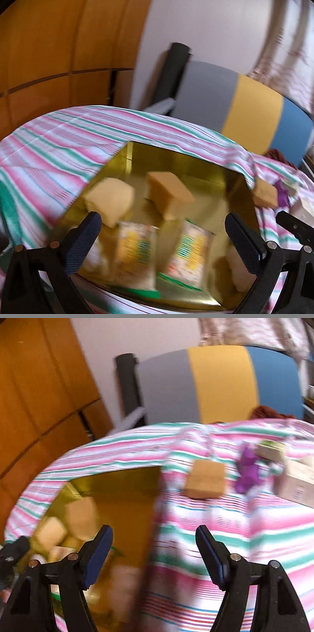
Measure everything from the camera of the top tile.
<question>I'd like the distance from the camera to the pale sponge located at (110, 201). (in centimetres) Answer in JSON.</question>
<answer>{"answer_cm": 19.4}</answer>
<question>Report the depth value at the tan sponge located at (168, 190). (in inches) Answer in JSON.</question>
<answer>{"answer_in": 8.3}</answer>
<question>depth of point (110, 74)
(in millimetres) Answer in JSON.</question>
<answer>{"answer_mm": 930}</answer>
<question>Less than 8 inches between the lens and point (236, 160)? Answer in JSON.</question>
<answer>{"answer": false}</answer>
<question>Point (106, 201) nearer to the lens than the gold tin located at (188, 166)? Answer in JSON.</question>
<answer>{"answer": true}</answer>
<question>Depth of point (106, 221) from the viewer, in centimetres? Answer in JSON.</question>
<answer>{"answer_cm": 18.1}</answer>
